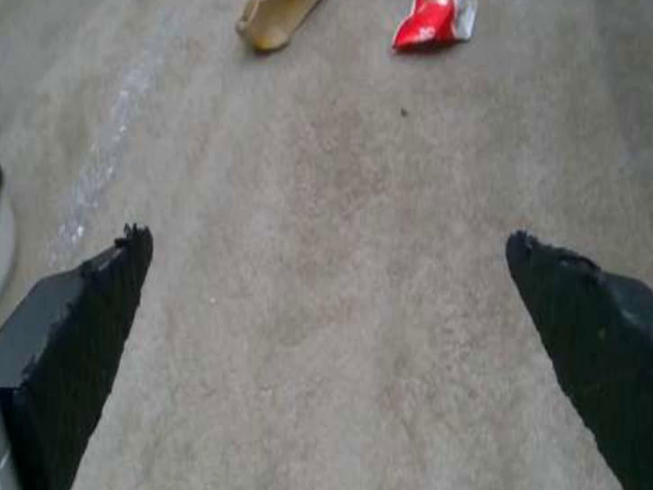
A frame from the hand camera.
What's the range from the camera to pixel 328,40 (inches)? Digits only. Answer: 24.9
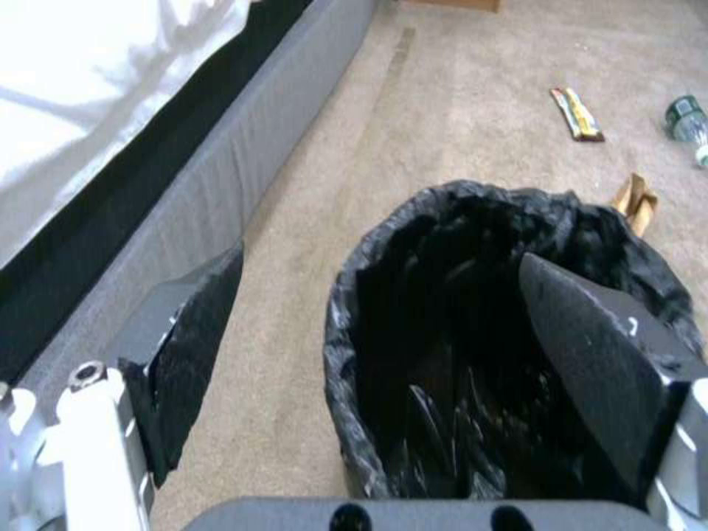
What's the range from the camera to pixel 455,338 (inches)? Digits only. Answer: 16.6
